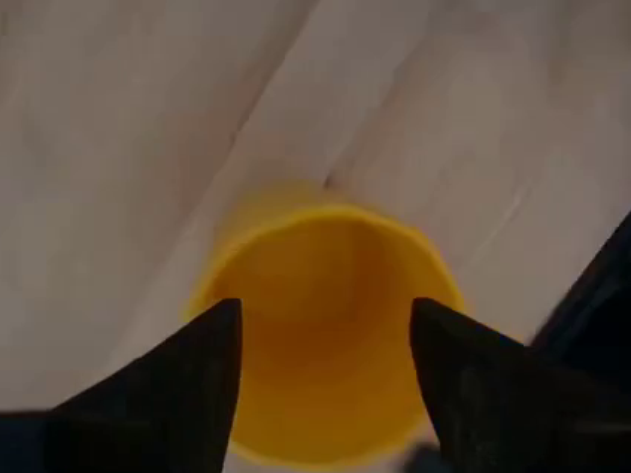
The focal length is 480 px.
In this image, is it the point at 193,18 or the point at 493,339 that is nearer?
the point at 493,339

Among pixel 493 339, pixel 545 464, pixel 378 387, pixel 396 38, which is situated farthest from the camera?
pixel 396 38

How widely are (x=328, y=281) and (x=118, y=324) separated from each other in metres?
0.104

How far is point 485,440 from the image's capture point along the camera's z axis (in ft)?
0.248

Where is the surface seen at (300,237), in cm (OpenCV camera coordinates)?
(-0.7, 0.1, 23.0)

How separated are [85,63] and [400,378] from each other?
0.593ft

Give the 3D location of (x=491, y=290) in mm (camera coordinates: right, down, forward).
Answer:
(95, 29, 267)

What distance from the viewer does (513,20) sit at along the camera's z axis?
8.94 inches

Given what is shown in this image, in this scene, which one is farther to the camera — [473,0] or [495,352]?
[473,0]

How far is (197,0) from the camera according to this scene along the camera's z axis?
0.199m

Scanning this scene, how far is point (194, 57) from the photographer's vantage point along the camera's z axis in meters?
0.205

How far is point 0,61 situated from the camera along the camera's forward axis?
0.190 metres

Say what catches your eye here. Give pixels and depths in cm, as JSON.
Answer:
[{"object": "orange mug", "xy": [321, 330], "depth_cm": 23.4}]

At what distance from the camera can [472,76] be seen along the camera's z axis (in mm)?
231

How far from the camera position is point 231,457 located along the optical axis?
0.862 feet

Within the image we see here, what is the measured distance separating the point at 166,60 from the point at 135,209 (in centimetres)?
6.7

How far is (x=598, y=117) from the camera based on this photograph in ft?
0.818

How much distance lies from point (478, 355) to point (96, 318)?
19.9 centimetres
